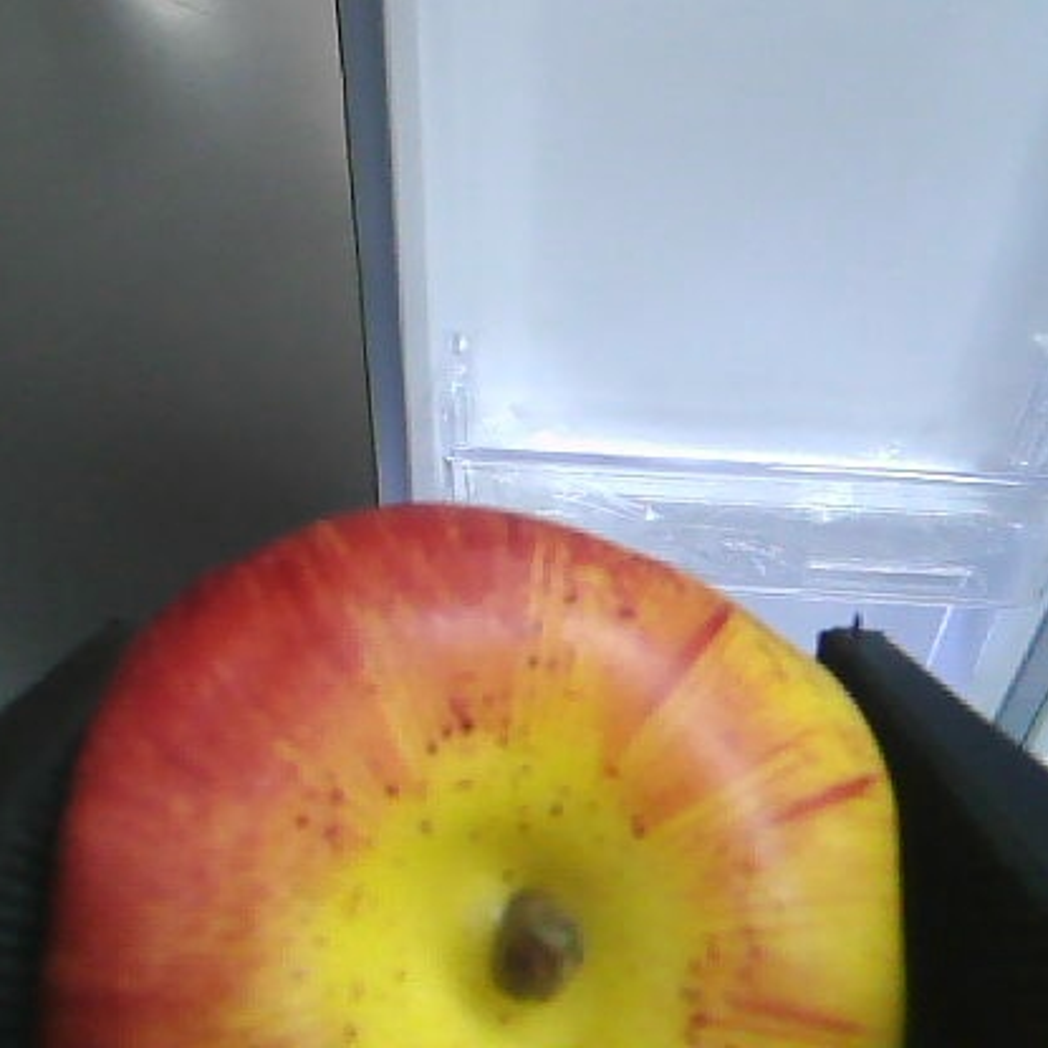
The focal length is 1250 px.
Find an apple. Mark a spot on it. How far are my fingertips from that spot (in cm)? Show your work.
Where the fingertips would meet: pixel (504, 715), depth ≈ 12.0 cm
Apple: pixel (448, 776), depth ≈ 8.7 cm
Ahead = object depth - fingertip depth = 8.7 - 12.0 = -3.3 cm
Right of the fingertips ≈ -0.4 cm
Down from the fingertips ≈ -0.4 cm
Distance = √(ahead² + right² + down²) = √((-3.3)² + (-0.4)² + (-0.4)²) = 3.3 cm
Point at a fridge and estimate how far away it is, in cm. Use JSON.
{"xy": [832, 195], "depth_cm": 51.9}
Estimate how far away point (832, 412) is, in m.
0.602
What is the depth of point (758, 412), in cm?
60.3
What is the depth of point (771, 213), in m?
0.525
